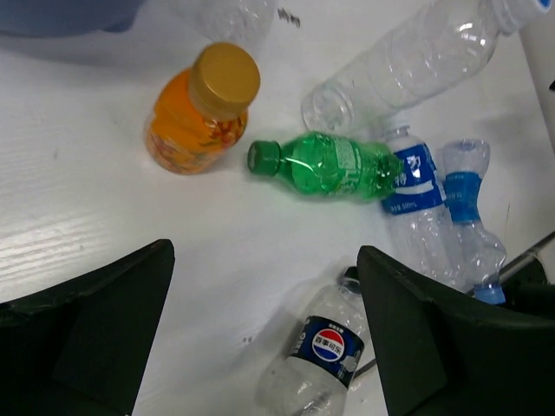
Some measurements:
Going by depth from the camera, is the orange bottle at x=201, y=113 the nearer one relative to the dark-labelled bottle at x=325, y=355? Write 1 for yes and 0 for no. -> 1
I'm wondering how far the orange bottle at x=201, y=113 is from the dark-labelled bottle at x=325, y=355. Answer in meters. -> Approximately 0.207 meters.
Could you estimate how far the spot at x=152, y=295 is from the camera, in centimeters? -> Approximately 12.7 centimeters.
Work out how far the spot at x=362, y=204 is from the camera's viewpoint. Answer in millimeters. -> Approximately 388 millimeters.
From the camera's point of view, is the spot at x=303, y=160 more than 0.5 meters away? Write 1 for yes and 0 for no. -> 0
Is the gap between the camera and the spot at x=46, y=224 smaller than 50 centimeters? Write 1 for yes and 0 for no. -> 1
